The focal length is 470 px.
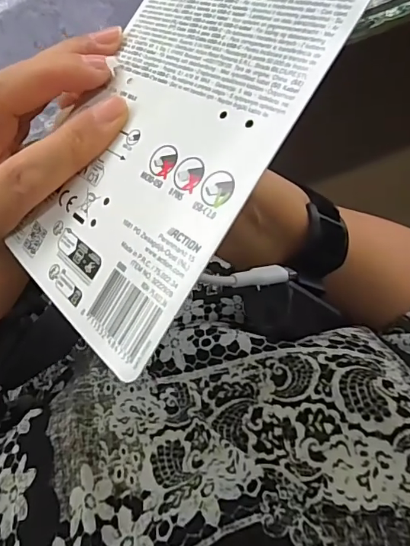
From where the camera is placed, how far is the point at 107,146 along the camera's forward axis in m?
0.17

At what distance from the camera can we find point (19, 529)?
0.22 meters

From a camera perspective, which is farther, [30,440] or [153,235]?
[30,440]

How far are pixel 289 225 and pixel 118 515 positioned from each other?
0.572 ft

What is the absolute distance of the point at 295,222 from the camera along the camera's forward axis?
29.4 centimetres

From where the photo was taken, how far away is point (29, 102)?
166mm

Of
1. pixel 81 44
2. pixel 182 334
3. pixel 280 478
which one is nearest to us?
pixel 81 44

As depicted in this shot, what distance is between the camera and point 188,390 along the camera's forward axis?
28.2 cm

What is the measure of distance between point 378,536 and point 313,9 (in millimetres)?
197

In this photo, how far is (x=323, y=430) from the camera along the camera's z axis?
9.60 inches

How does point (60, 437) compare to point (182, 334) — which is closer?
point (60, 437)

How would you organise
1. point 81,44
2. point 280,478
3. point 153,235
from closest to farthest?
point 153,235
point 81,44
point 280,478

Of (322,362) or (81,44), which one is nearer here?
(81,44)

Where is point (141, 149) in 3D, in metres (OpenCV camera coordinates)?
(-0.023, -0.045, 0.164)

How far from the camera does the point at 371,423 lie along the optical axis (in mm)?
237

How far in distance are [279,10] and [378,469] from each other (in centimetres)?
19.1

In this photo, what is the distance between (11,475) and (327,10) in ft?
0.79

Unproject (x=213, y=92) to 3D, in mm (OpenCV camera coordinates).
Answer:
(3, -61, 153)

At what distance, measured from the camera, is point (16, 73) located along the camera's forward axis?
16.2 cm

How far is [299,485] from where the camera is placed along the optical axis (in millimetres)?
233

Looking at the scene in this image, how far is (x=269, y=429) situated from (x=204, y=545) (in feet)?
0.20

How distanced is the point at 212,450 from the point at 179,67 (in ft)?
0.57

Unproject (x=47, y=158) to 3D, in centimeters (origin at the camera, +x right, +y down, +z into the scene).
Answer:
(-5.7, -4.2, 16.2)
